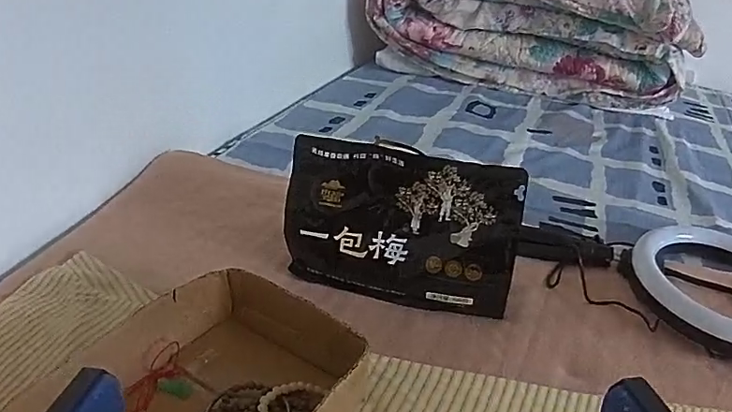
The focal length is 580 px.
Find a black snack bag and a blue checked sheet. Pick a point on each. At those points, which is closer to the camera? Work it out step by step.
Black snack bag: pixel (396, 225), depth ≈ 56.6 cm
Blue checked sheet: pixel (609, 174), depth ≈ 89.2 cm
Compare the depths: 56.6 < 89.2
Answer: black snack bag
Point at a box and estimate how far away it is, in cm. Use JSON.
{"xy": [240, 331], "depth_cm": 52.1}
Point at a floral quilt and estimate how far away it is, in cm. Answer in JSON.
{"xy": [593, 26], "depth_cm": 109.8}
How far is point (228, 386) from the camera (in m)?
0.459
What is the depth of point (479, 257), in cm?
54.0
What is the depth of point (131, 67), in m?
0.723
